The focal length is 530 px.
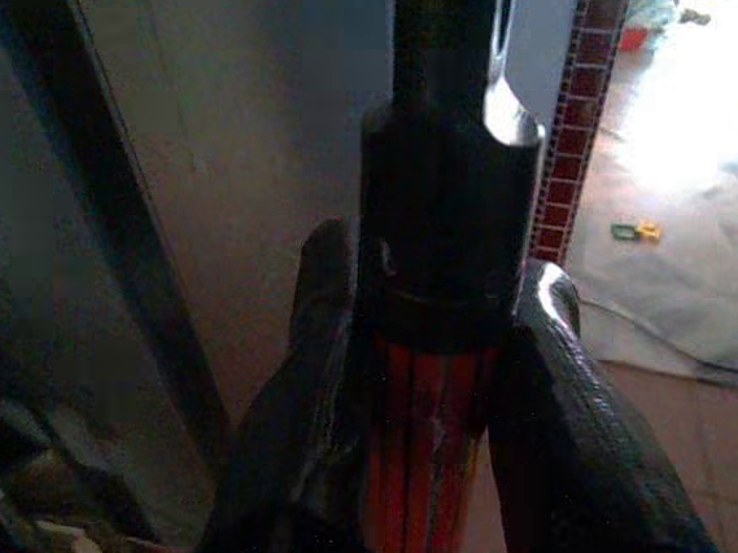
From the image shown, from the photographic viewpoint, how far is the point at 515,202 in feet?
0.212

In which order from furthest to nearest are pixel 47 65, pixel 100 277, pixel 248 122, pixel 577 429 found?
pixel 248 122
pixel 100 277
pixel 47 65
pixel 577 429

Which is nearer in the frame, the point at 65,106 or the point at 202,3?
the point at 65,106

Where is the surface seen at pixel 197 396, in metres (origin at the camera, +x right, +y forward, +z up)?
(-0.159, 0.504, -0.112)

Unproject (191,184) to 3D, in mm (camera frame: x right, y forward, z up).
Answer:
(-142, 431, 74)

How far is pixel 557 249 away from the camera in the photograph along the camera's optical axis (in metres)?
1.032

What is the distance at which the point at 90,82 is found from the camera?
1.082 feet

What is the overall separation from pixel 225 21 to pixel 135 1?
0.098m

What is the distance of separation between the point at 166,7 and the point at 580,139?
2.352 ft

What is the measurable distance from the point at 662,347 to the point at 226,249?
1.088m

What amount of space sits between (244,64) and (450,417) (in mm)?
457

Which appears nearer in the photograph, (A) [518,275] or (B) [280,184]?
(A) [518,275]

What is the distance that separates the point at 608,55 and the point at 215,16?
623mm

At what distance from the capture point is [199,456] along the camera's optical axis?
1.804ft

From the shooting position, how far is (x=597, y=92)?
82.9 centimetres

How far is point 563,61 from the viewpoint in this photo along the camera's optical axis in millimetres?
821

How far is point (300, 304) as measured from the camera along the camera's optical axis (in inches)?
3.50

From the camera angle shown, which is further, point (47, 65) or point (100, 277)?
point (100, 277)

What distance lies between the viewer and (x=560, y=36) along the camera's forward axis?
0.801 m

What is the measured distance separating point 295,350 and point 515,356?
1.24 inches

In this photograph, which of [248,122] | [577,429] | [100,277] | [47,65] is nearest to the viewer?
[577,429]

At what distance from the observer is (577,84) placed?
2.731 ft

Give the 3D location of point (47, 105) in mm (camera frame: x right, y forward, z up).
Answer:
(-184, 311, 98)
